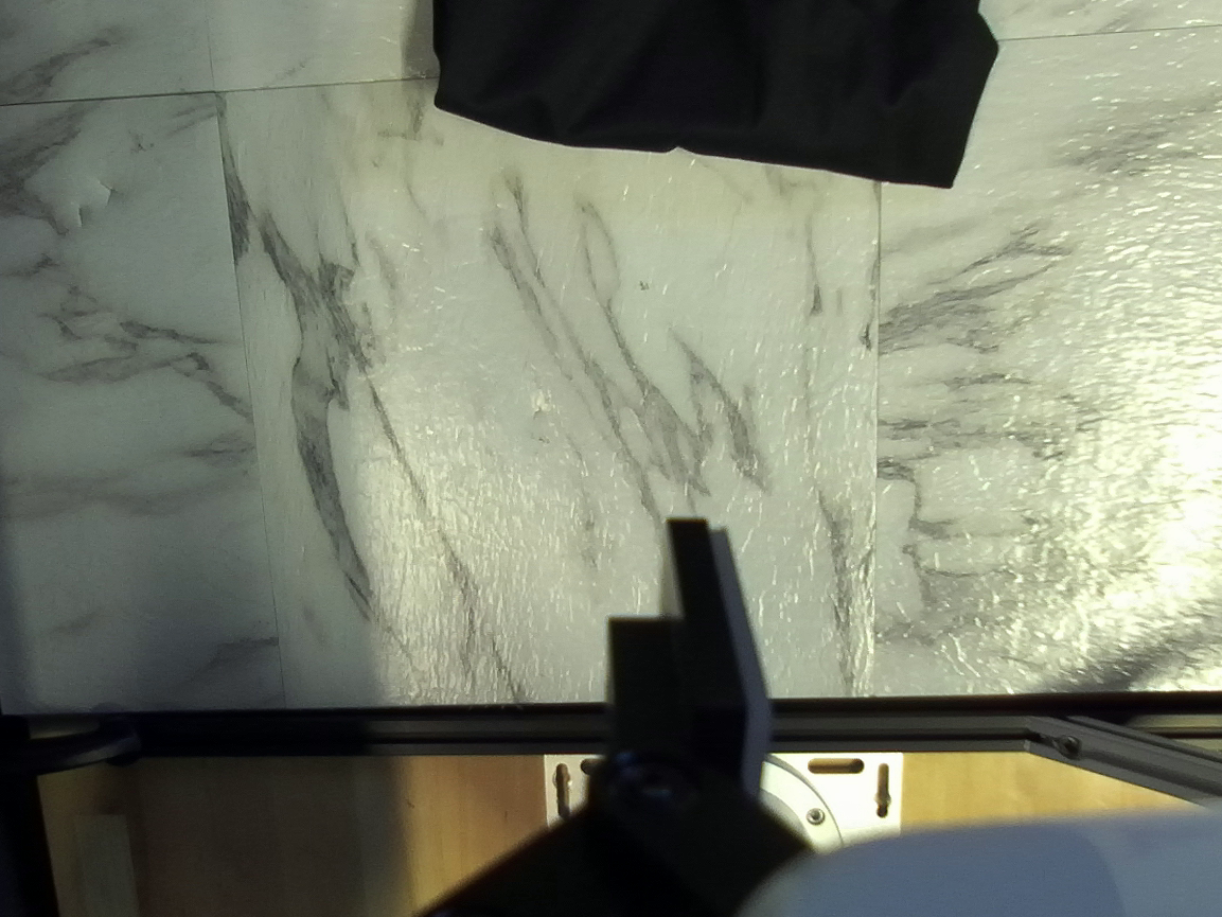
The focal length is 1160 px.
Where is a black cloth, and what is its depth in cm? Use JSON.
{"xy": [791, 67], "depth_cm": 48.9}
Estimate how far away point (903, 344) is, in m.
0.55
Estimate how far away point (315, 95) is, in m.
0.54
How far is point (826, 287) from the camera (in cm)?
54.5
